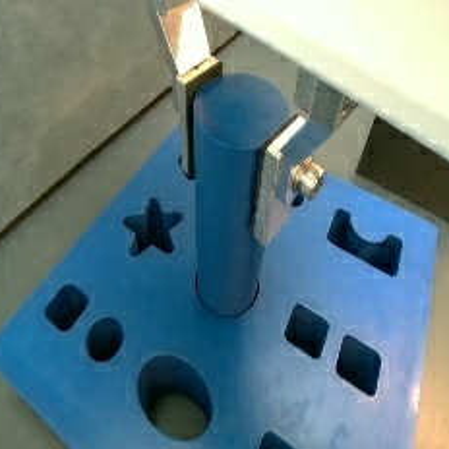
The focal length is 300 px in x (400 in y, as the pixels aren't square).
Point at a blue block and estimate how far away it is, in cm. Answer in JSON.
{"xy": [320, 380], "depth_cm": 16.4}
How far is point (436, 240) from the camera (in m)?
0.215
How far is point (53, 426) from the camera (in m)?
0.151
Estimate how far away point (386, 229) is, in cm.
22.0
